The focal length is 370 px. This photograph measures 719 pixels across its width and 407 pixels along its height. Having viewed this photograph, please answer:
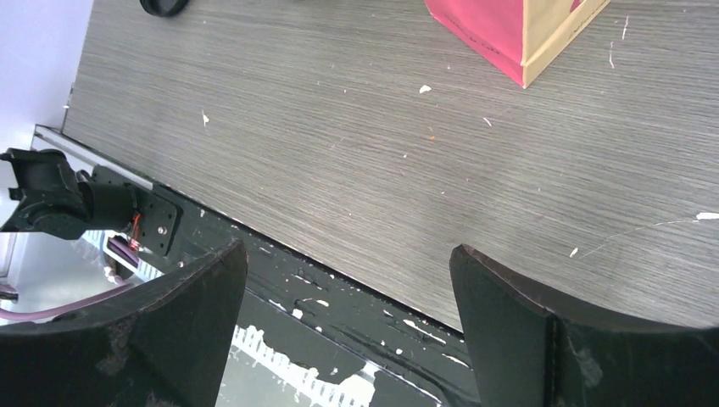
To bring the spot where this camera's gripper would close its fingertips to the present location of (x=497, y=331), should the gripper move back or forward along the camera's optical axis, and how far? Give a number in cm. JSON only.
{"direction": "back", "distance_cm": 4.8}

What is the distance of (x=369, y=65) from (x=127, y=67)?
0.397 m

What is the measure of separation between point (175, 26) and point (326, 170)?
0.319 meters

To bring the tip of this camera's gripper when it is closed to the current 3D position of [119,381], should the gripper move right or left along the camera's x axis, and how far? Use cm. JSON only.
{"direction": "left", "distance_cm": 4.2}

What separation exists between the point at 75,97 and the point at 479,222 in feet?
2.187

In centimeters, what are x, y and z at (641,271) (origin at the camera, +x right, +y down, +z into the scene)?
(20.5, 4.6, 26.0)

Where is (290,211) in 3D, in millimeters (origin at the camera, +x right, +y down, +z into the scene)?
(-70, 4, 397)

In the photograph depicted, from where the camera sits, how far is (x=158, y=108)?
0.502 m

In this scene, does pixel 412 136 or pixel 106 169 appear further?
pixel 106 169

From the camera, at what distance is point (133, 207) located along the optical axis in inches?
19.23

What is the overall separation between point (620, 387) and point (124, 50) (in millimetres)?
674

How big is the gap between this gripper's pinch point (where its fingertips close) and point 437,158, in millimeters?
205

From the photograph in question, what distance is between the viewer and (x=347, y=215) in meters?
0.366

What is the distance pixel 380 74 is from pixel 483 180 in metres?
0.144

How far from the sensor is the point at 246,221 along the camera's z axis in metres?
0.423

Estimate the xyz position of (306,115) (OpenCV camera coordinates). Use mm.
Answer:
(-52, -99, 393)

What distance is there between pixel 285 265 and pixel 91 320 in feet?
1.077

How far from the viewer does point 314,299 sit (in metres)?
0.379

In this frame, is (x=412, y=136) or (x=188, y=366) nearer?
(x=188, y=366)

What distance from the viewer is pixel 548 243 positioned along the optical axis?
0.287 metres

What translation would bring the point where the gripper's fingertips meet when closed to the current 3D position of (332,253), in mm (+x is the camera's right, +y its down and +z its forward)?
(-19, 28, 222)

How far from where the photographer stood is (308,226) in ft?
1.266

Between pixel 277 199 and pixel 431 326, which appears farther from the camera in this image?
pixel 277 199

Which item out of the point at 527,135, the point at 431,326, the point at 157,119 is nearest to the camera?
the point at 527,135

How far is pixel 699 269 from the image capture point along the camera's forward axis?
247mm

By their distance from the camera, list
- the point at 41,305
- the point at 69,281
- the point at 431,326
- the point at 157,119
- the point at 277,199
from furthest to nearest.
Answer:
the point at 41,305 → the point at 69,281 → the point at 157,119 → the point at 277,199 → the point at 431,326

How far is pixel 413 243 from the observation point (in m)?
0.335
